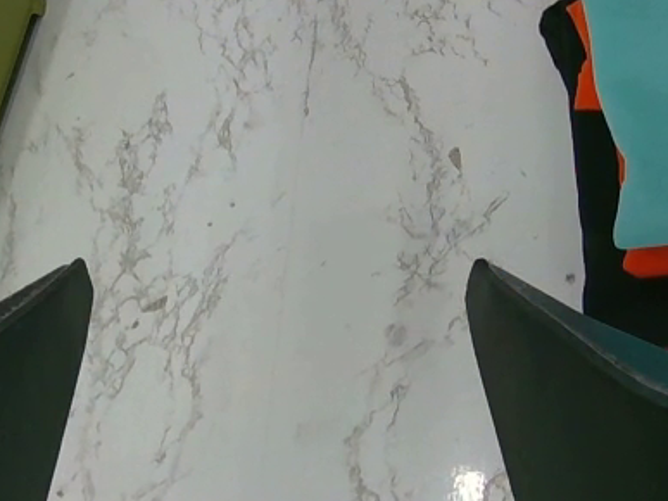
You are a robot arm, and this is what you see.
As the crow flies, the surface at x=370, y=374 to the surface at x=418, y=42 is 210 mm.
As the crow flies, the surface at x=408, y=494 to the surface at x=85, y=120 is 438 mm.
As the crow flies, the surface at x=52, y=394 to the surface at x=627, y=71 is 237 mm.
